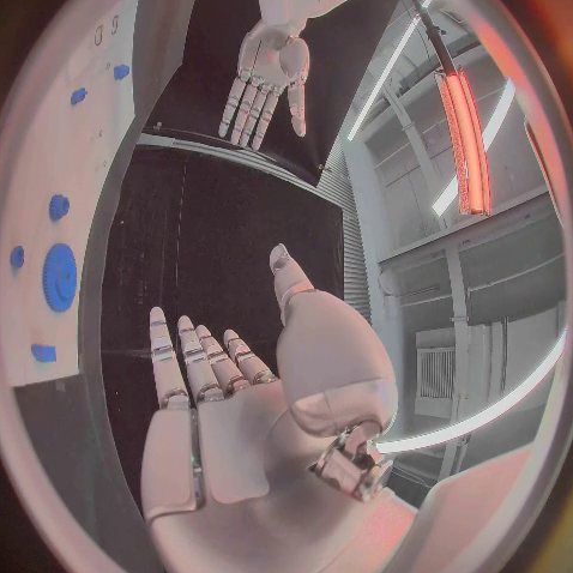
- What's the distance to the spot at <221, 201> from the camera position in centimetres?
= 63.1
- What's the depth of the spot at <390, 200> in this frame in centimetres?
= 201.4
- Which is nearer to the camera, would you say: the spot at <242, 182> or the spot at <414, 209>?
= spot at <242, 182>
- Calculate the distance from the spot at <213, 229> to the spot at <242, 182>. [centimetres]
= 24.1
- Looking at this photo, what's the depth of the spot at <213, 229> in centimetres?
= 61.1
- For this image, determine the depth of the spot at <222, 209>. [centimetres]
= 63.3
